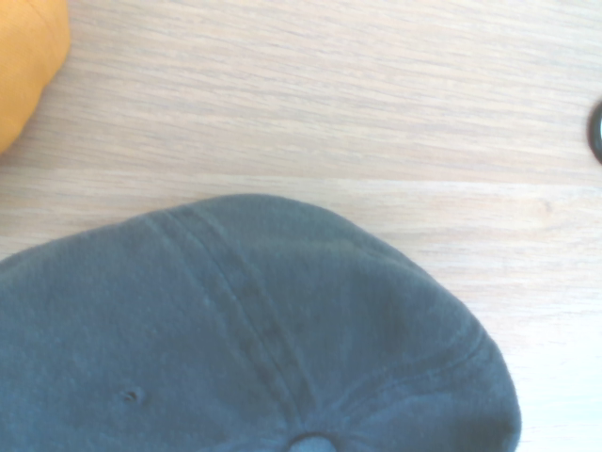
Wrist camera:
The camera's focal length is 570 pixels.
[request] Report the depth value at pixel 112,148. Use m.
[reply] 0.204
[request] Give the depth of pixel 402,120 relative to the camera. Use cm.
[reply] 22.2
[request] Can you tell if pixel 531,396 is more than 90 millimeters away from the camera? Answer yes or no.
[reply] Yes.
